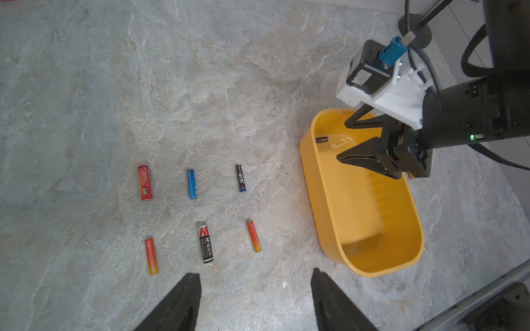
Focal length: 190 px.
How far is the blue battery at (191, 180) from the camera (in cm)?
26.6
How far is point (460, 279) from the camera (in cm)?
37.2
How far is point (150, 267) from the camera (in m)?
0.233
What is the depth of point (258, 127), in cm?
33.7
